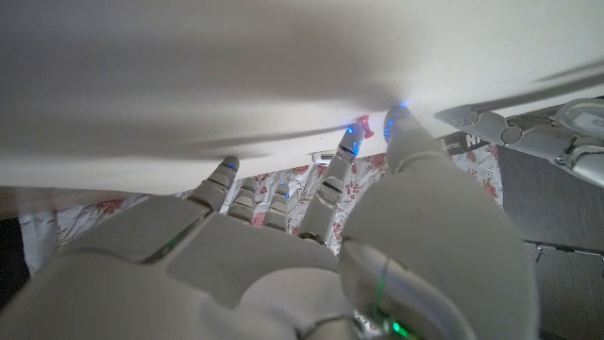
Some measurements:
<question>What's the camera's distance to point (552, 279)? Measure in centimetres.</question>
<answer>156.8</answer>
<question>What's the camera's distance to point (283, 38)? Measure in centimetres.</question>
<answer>6.6</answer>
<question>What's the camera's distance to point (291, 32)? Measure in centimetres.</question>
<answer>6.5</answer>
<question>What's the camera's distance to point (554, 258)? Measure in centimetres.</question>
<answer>153.9</answer>
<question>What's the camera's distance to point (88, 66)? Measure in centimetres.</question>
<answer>6.2</answer>
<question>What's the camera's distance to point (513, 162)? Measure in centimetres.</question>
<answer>166.6</answer>
